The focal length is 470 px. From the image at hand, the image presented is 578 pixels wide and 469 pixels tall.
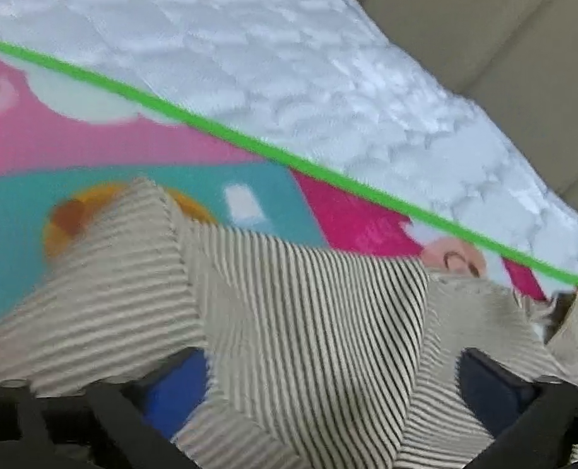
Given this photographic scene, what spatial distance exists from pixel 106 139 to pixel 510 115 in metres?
0.484

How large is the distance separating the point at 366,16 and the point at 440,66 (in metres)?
0.113

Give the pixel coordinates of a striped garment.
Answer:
(317, 328)

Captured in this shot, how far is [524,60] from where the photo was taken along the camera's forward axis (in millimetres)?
491

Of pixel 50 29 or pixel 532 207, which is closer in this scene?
pixel 50 29

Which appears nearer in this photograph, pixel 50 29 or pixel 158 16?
pixel 50 29

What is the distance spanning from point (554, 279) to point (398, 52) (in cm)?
32.8

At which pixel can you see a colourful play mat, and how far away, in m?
(89, 152), 0.203 m

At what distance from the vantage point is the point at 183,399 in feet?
0.380

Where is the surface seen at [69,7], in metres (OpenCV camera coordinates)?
(-0.155, -0.156, 0.277)

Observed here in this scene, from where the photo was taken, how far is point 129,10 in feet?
1.011

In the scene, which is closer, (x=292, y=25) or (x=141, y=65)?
(x=141, y=65)

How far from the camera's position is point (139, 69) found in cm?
27.1

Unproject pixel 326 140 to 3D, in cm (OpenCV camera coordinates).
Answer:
(2.5, -6.5, 32.3)

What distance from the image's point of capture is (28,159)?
18.3 centimetres

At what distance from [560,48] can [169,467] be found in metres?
0.579

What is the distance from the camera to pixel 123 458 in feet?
0.231

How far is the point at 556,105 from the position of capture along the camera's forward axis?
491mm

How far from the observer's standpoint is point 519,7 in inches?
18.47
